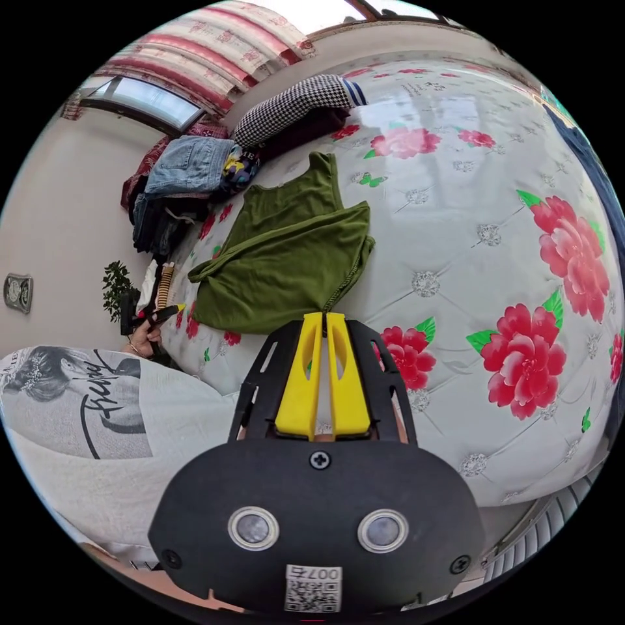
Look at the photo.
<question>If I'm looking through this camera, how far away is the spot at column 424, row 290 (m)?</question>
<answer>Roughly 0.216 metres</answer>
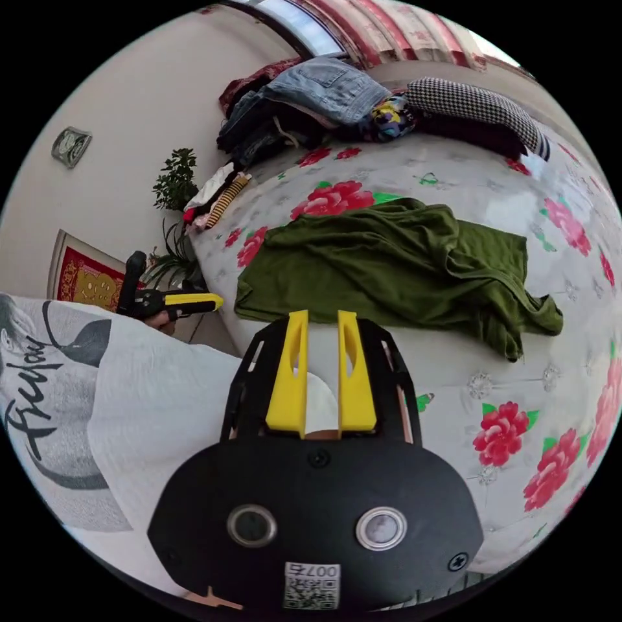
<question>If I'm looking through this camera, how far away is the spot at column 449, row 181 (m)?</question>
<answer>Roughly 0.247 metres</answer>
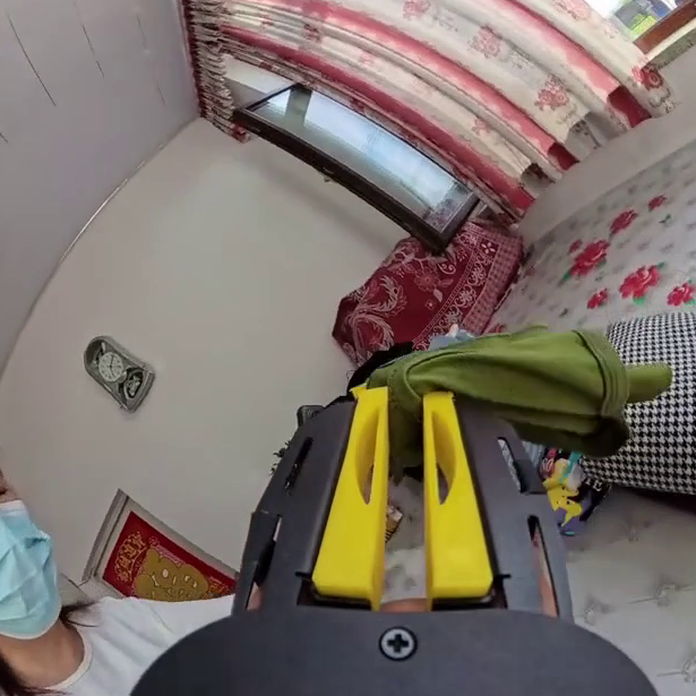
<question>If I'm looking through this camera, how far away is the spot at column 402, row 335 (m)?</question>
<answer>Roughly 1.586 metres</answer>
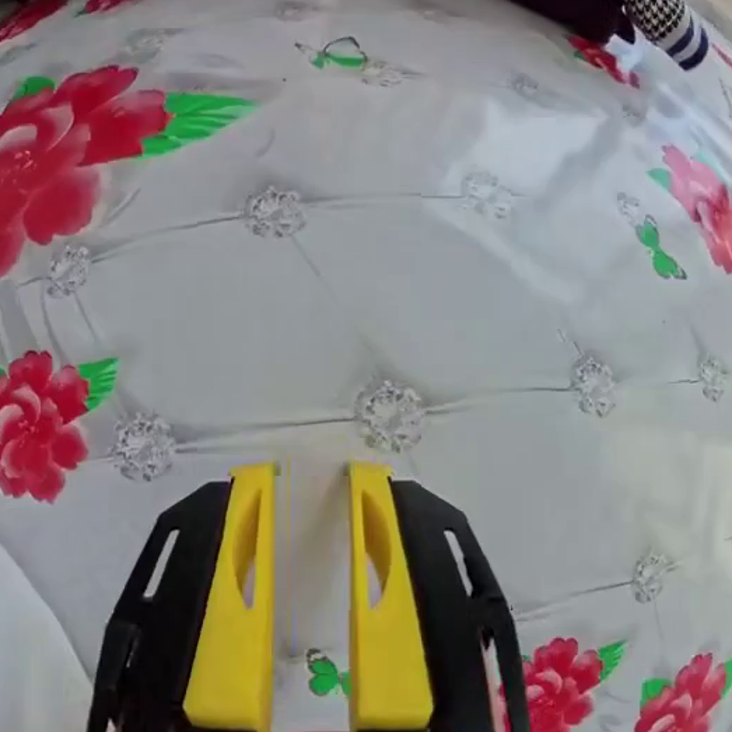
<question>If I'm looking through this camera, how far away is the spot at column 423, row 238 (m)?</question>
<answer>Roughly 0.225 metres</answer>
